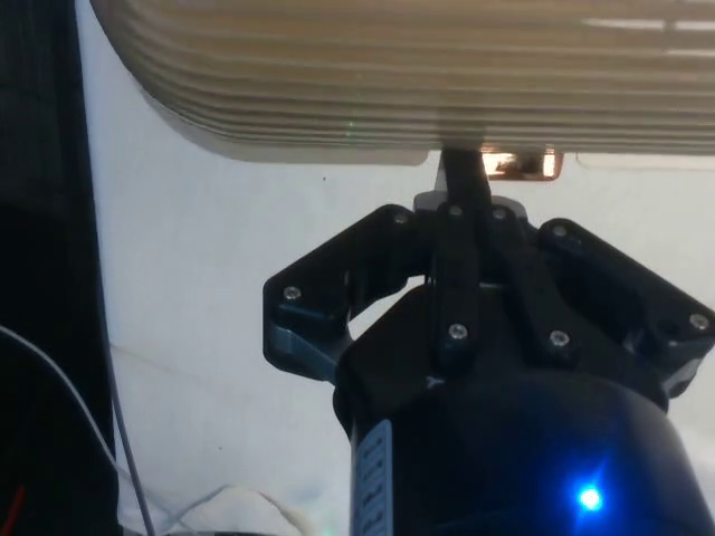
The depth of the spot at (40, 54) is 1.27 metres.
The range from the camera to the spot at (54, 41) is 1.25 metres.
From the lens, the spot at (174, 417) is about 0.75 metres away.
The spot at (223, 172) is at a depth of 0.53 metres.
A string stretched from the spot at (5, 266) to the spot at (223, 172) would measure 1.24 metres.
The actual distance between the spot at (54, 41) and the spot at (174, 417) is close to 0.85 metres.
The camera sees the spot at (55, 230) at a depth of 1.53 metres.
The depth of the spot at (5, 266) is 1.56 metres.
